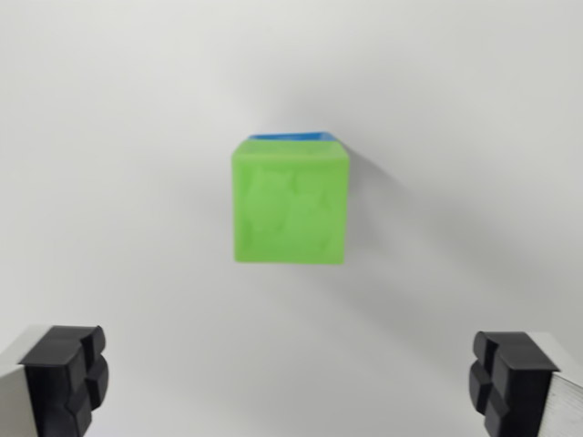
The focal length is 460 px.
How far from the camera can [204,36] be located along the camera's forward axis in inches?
11.51

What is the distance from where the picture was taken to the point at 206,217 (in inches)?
12.84

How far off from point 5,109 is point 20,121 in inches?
0.47

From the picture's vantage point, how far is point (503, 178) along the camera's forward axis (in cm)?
32.0

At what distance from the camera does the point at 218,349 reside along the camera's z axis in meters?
0.36

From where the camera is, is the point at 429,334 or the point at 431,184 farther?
the point at 429,334

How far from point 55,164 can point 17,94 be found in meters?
0.05

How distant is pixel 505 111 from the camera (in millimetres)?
307

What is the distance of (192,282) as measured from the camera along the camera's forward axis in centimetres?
34.0

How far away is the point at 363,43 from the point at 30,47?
0.21 metres

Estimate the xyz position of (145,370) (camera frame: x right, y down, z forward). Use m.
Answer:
(-0.119, 0.117, 0.361)

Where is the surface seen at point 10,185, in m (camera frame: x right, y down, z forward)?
(-0.198, -0.024, 0.319)

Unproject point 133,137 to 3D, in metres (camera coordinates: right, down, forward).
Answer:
(-0.110, -0.056, 0.310)

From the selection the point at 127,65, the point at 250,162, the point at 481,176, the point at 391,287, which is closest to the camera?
the point at 250,162

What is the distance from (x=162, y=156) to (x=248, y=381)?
7.29 inches

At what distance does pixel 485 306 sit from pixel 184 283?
0.23m

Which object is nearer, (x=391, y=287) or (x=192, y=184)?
(x=192, y=184)

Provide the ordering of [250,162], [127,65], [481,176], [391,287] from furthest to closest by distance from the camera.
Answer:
1. [391,287]
2. [481,176]
3. [127,65]
4. [250,162]

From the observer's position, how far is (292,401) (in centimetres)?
37.0

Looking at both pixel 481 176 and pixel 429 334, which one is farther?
pixel 429 334

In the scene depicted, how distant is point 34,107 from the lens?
304 mm

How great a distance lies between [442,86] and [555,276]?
16.4 cm

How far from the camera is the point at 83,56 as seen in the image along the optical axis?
295 millimetres
